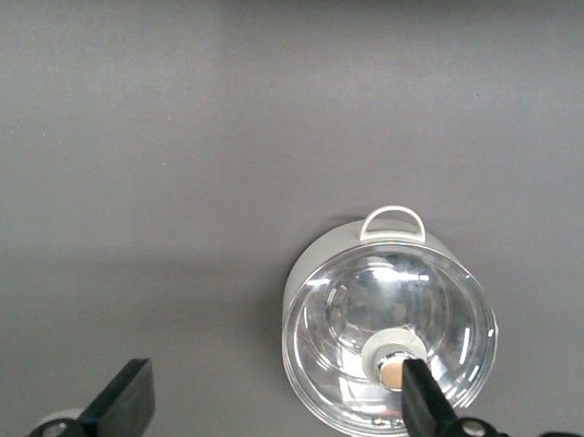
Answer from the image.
the spot at (x=236, y=263) depth value (mm): 594
dist the spot at (x=257, y=79) to the spot at (x=129, y=148) (mm): 194
camera range to the spot at (x=450, y=56) (mm): 538
the spot at (x=541, y=47) depth (from camera) (mm): 534
depth to the spot at (x=345, y=266) (mm): 507
the spot at (x=541, y=47) to the spot at (x=270, y=353) straight line (mm): 551
point-to-point distance the spot at (x=450, y=56)–the spot at (x=236, y=263) (mm): 393
the spot at (x=129, y=148) camera depth (mm): 569
